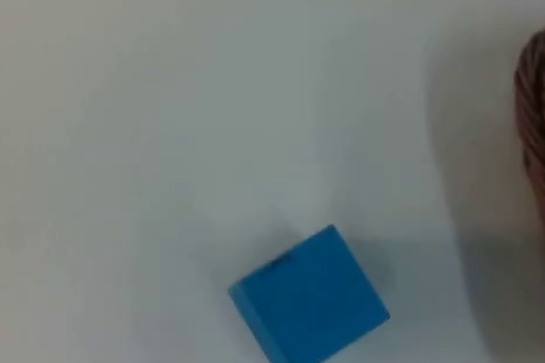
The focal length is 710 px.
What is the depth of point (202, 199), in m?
0.36
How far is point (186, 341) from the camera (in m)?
0.34
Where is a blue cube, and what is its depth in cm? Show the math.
Pixel: (308, 301)
Endpoints: (279, 256), (337, 350)
Apparent size = √((337 - 279)² + (350 - 256)²) = 110 px
True size ≈ 4.7 cm
Distance from the camera = focal length · true size / apparent size = 710 · 4.7 / 110 = 30.3 cm
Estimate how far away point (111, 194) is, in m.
0.35
